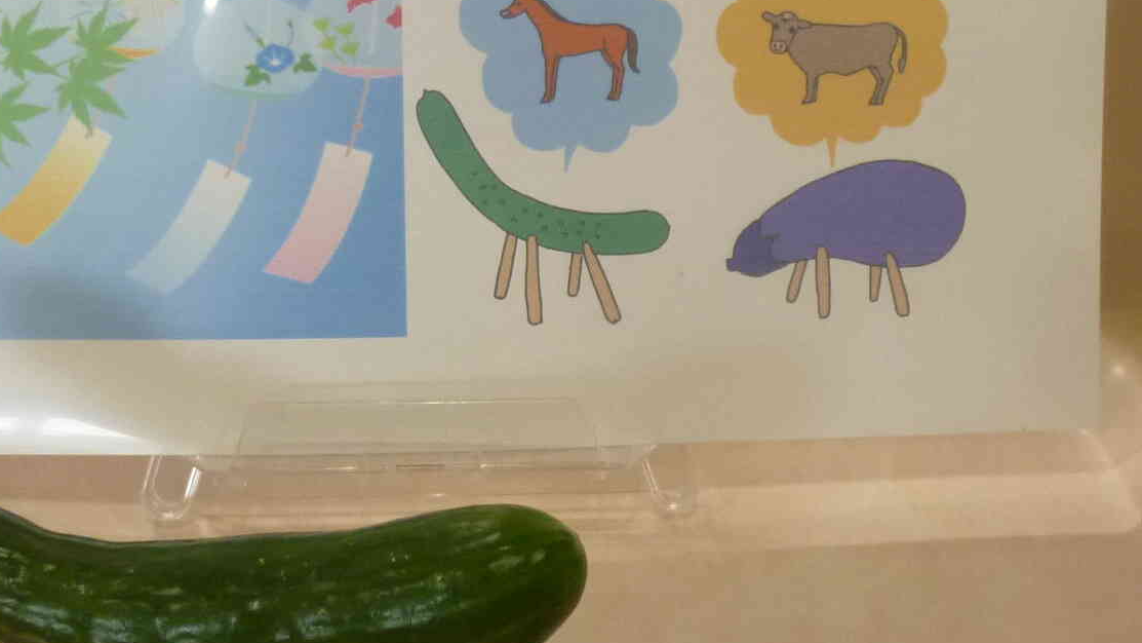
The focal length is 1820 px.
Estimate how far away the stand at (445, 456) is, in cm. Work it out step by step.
Opposite edges: (148, 466), (655, 459)
Physical span ≈ 12.0 cm
Span in pixels = √((655 − 148)² + (466 − 459)²) = 507 px
Distance = focal length × physical span / span in pixels = 1820 × 12.0 / 507 = 43.1 cm
